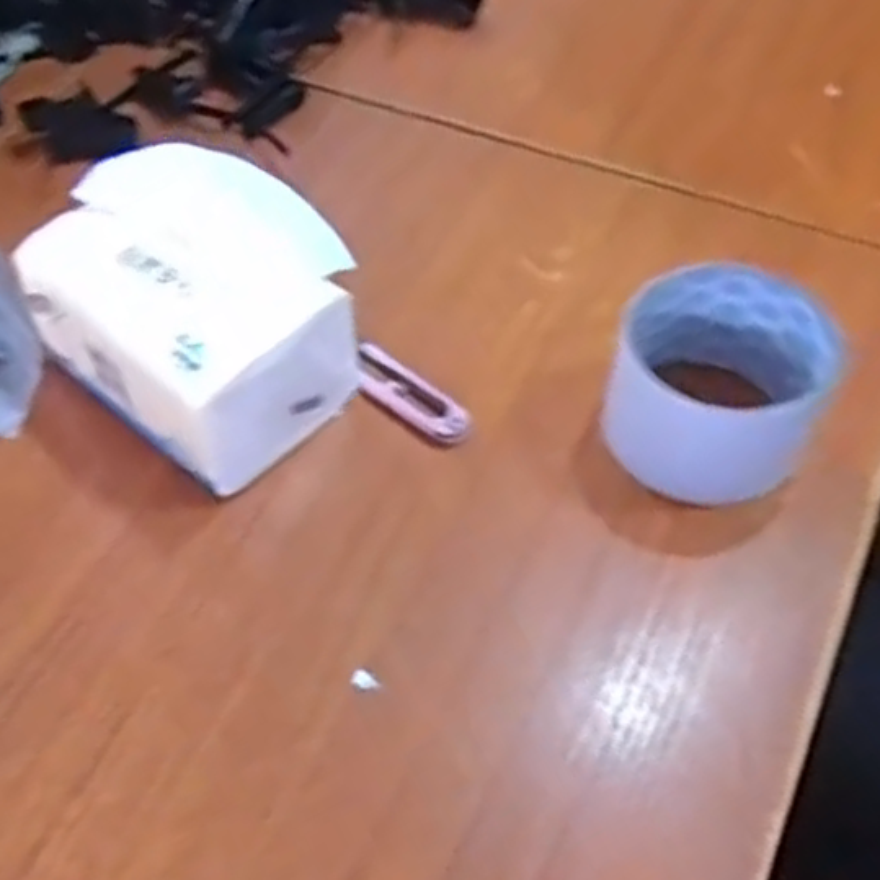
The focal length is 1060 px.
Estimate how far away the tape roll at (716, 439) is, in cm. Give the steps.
Edge pixels: (607, 381), (840, 381)
Physical size ≈ 10.0 cm
Size in the image = 840 − 607 = 233 px
Depth = focal length × physical size / size in the image = 1060 × 10.0 / 233 = 45.5 cm
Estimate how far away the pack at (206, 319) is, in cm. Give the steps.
Edge pixels: (80, 177), (337, 416)
Physical size ≈ 15.8 cm
Size in the image = √((337 − 80)² + (416 − 177)²) = 351 px
Depth = focal length × physical size / size in the image = 1060 × 15.8 / 351 = 47.7 cm
